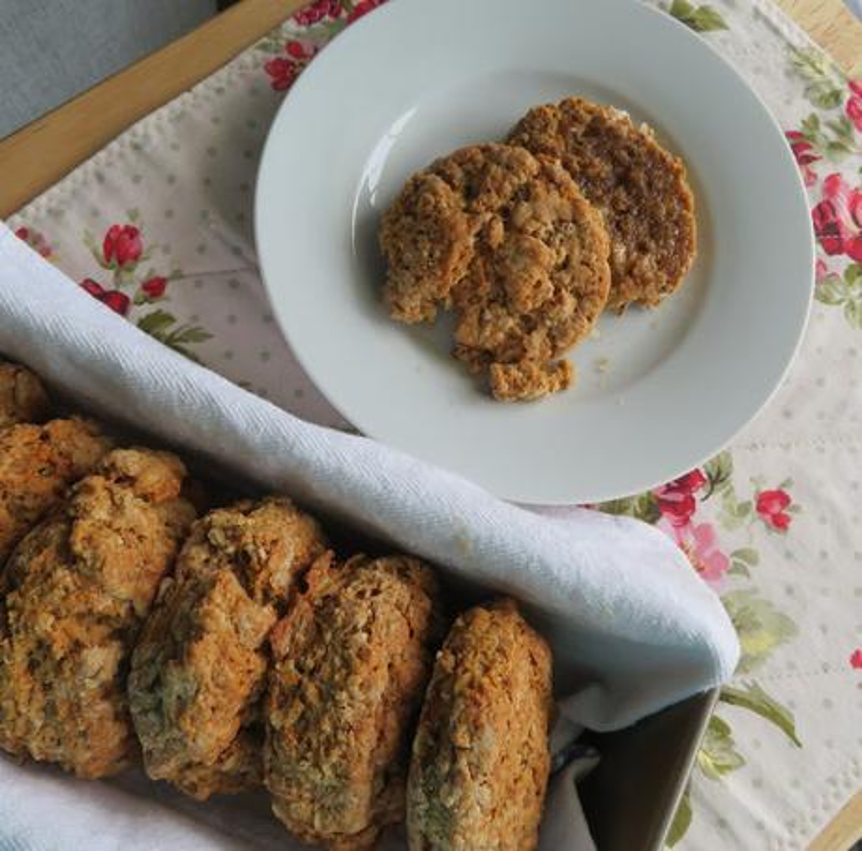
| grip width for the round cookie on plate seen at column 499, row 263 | 66 mm |
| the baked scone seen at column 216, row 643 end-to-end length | 68 mm |
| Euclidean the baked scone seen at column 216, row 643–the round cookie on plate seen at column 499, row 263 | 157 mm |
